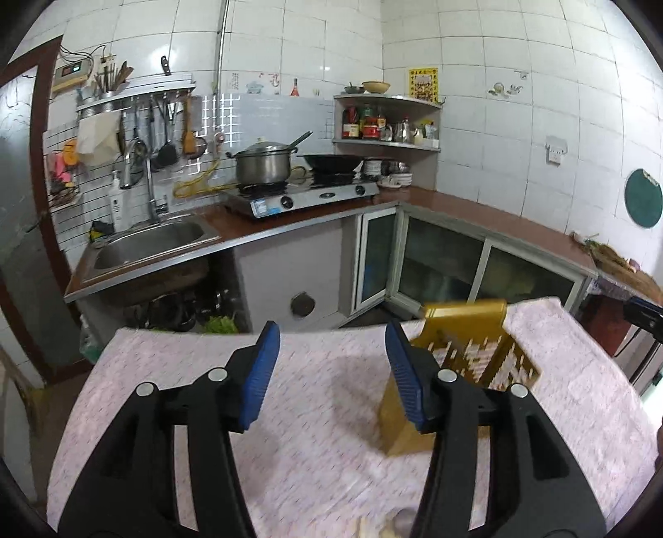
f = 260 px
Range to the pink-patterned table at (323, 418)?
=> Around 276 millimetres
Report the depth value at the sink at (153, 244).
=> Around 859 millimetres
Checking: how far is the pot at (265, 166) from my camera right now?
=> Around 962 millimetres
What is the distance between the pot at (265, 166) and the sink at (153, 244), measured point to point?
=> Around 565 millimetres
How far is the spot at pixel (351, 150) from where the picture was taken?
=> Around 1683 millimetres
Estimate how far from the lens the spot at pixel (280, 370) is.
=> Around 345 millimetres
